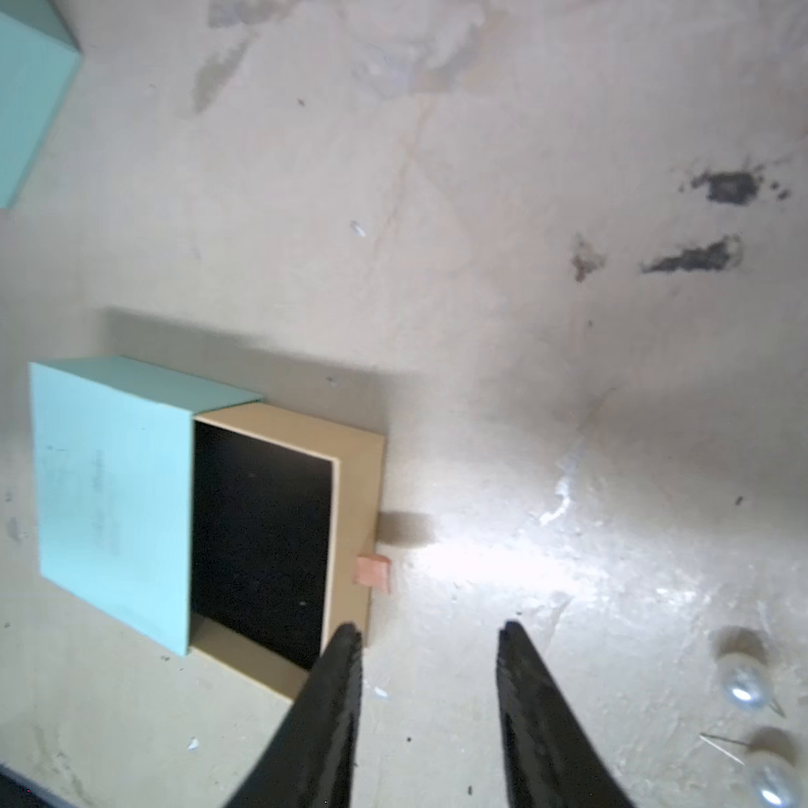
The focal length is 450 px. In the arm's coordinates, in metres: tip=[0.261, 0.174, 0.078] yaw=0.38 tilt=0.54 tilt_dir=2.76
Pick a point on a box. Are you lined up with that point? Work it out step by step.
Box: pixel (209, 497)
Where the gripper would land: (506, 541)
Gap right in the image ≈ -0.108 m
Gap up in the image ≈ 0.007 m
Image right, in the arm's axes = (cos(yaw), sin(yaw)) = (cos(0.38), sin(0.38)) = (0.929, 0.371)
Image up, in the arm's axes = (-sin(yaw), cos(yaw)) = (-0.371, 0.929)
Move = gap right * image right + gap up * image up = -0.108 * (0.929, 0.371) + 0.007 * (-0.371, 0.929) = (-0.103, -0.034) m
New position = tip + move = (0.261, 0.174) + (-0.103, -0.034) = (0.158, 0.140) m
Distance to move = sqrt((-0.103)^2 + (-0.034)^2) = 0.108 m
Lined up (within 0.02 m)? 0.108 >= 0.02, so no
